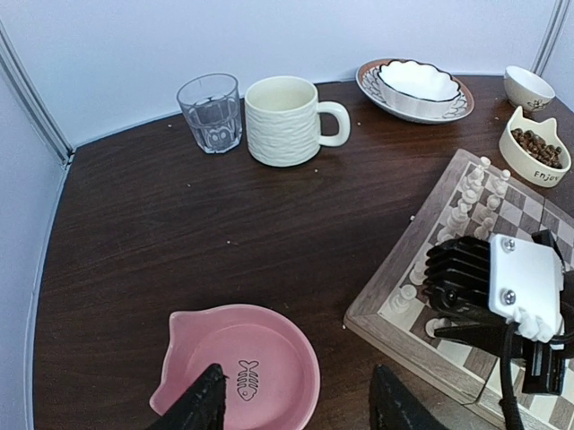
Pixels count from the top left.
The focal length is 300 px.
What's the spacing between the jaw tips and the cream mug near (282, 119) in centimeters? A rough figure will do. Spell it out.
Twenty-nine centimetres.
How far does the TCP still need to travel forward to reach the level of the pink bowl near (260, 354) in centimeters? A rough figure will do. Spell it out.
Twelve centimetres.
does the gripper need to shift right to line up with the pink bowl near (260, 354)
No.
